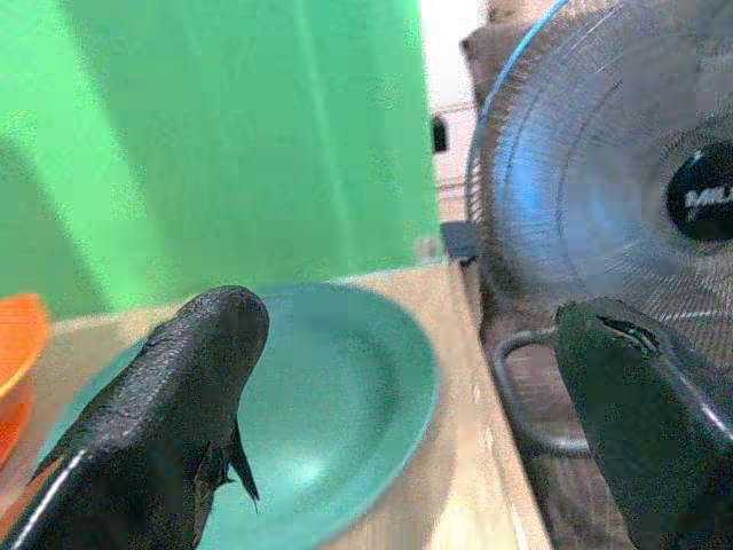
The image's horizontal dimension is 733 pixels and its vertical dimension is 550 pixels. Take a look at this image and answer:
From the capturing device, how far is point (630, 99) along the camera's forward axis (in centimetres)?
39.2

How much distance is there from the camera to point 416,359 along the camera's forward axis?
25.5cm

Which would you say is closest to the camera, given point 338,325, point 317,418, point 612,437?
point 612,437

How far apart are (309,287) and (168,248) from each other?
140 mm

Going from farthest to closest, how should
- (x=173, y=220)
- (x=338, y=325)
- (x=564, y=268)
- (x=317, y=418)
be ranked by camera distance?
(x=564, y=268), (x=173, y=220), (x=338, y=325), (x=317, y=418)

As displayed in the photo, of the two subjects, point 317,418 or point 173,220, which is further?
point 173,220

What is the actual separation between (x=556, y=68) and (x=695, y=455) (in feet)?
1.380

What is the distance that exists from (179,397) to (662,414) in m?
0.069

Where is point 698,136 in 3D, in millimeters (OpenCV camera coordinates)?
(276, -116, 388)

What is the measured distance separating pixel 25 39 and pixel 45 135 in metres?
0.065

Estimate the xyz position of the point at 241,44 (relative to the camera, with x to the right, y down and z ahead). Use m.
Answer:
(-0.086, -0.155, 0.312)

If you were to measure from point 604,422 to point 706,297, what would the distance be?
0.467m

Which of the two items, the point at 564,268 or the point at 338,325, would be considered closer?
the point at 338,325

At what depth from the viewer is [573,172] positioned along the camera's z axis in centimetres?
43.2

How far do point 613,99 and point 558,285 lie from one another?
0.189m

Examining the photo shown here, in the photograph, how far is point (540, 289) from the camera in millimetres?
511

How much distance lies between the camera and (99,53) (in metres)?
0.319

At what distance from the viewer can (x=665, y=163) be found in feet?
1.313

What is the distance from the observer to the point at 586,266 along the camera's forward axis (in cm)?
46.8

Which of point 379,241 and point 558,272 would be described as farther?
point 558,272

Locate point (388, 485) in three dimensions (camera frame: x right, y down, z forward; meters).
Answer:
(0.009, 0.097, 0.215)

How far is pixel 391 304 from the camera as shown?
0.974 ft

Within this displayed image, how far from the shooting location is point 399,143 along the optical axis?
1.137ft
